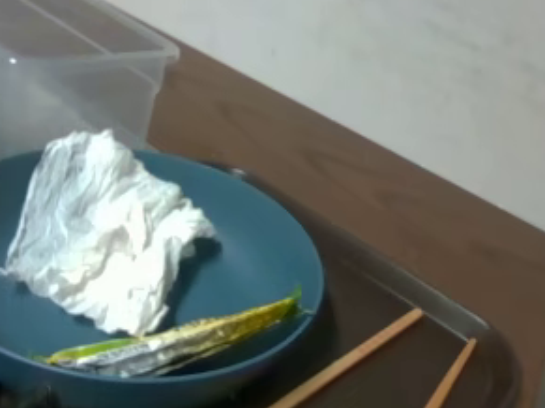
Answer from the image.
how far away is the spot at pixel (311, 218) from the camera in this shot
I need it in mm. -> 476 millimeters
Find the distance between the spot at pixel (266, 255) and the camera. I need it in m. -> 0.392 meters
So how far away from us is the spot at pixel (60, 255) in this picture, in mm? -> 349 millimeters
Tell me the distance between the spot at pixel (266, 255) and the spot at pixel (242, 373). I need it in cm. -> 12.6 centimeters
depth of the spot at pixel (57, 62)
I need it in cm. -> 37.3 centimeters
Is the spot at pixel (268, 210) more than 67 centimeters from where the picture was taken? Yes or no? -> No
